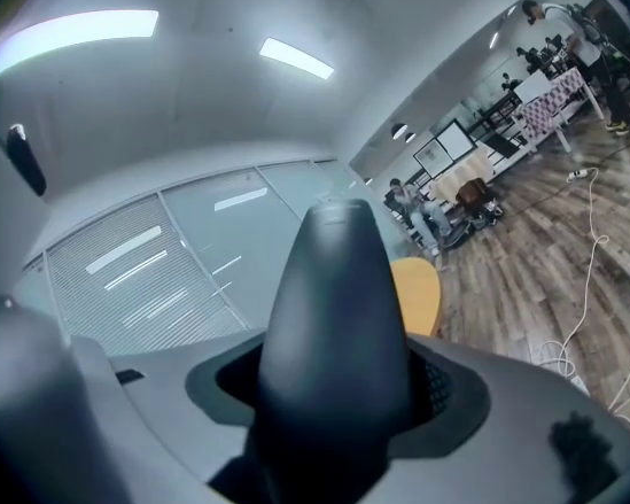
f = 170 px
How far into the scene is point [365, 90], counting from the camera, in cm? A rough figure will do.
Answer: 244cm
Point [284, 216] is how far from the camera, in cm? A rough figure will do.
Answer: 173cm
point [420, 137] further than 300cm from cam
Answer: yes
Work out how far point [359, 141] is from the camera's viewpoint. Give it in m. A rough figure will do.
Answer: 2.91m
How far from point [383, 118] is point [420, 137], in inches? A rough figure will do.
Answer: 161in
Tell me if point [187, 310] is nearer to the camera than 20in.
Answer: no
